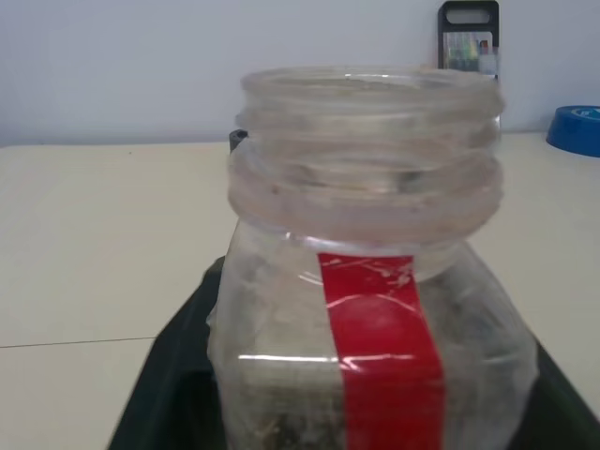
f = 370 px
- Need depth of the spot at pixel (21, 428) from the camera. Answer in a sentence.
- The distance from the camera to the spot at pixel (21, 428) comes out to 6.7 inches.
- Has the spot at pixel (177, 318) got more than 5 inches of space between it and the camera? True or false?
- false
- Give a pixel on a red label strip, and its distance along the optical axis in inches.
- (381, 352), 2.8 inches
